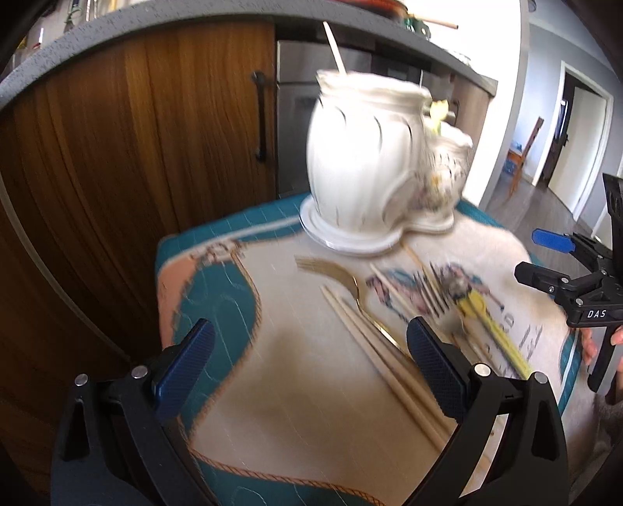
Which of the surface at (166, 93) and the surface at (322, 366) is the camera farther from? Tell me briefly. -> The surface at (166, 93), by depth.
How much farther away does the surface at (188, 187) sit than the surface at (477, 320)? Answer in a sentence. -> It's 161 millimeters deeper.
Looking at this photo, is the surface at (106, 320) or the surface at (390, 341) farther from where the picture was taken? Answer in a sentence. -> The surface at (106, 320) lies farther out.
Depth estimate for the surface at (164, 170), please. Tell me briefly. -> Roughly 291 millimeters.
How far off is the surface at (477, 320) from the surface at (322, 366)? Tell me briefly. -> About 145 millimeters apart.
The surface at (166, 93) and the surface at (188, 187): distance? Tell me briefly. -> approx 155 millimeters
